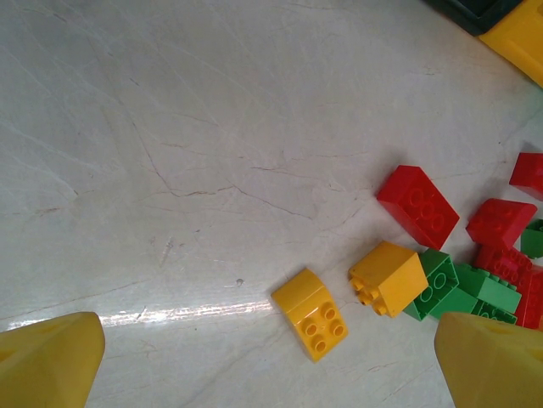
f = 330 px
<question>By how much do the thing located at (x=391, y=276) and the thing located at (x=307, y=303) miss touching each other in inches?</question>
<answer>~0.9in</answer>
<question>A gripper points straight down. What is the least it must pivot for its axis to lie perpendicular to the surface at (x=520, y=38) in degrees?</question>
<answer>~49°</answer>
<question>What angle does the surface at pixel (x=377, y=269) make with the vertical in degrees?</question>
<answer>~1°</answer>
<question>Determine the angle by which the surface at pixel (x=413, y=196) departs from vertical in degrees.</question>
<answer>~86°</answer>
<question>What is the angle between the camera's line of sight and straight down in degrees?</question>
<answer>~28°</answer>
